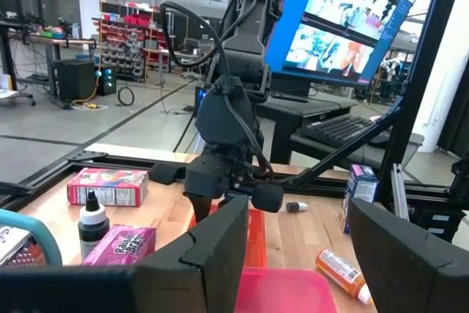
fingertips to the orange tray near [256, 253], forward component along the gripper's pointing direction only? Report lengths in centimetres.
25.8 centimetres more.
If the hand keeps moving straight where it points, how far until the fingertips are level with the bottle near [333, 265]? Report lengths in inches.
Something like 9.6 inches.
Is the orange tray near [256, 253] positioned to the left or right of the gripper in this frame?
Easy: left.
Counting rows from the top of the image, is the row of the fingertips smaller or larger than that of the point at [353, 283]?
The row number is smaller for the fingertips.
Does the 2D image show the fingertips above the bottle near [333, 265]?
Yes.
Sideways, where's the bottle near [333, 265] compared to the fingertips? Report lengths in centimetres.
Should be 8.0 centimetres right.
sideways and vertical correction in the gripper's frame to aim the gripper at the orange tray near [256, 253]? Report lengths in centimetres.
Move the gripper 3.7 centimetres left and 22.6 centimetres down.
